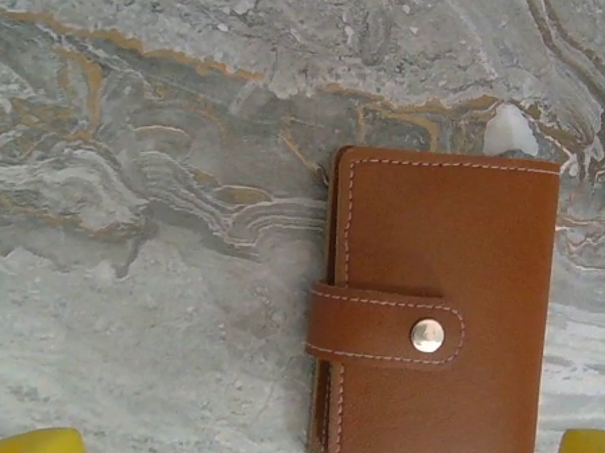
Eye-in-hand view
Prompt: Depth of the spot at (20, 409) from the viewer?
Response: 14.9 cm

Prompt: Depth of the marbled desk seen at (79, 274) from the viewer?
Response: 15.2 cm

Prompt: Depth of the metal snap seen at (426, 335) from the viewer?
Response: 14.7 cm

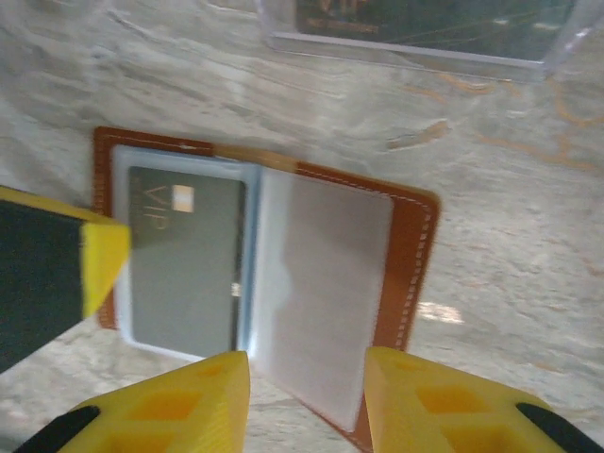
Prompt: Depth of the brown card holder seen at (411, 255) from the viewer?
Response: 14.5 cm

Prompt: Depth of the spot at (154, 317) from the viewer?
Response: 17.2 cm

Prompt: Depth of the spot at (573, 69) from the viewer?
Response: 12.9 cm

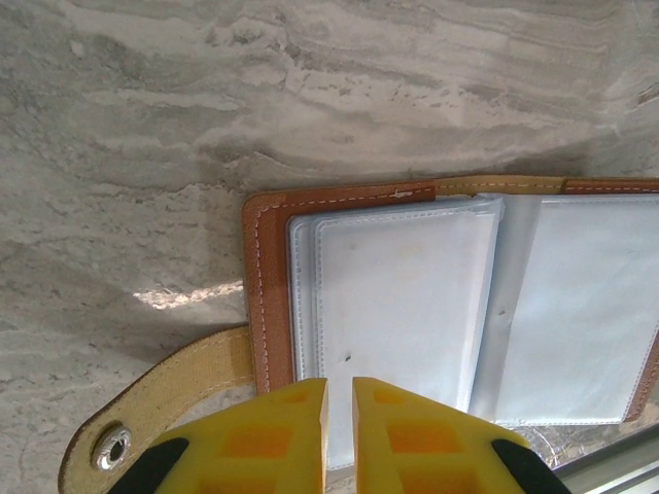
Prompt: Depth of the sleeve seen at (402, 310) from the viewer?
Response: 12.2 cm

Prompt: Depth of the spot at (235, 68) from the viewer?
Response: 9.5 cm

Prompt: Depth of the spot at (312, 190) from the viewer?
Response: 11.0 cm

